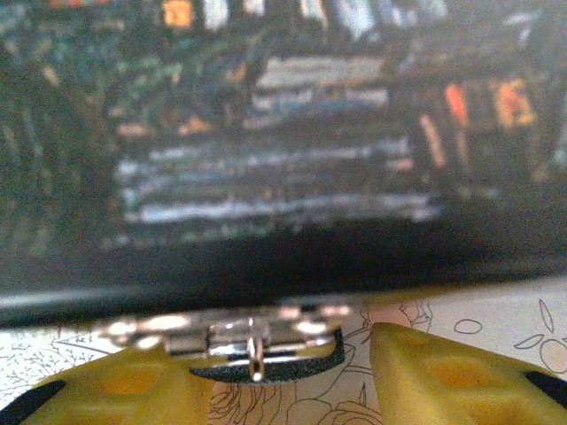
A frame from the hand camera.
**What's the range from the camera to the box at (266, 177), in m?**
0.046 metres

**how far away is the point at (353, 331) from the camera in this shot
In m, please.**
0.104 metres

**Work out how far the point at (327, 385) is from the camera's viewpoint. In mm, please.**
99 millimetres

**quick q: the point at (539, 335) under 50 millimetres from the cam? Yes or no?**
no

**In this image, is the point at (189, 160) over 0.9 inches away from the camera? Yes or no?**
yes

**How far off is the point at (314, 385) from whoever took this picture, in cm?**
9.9 centimetres

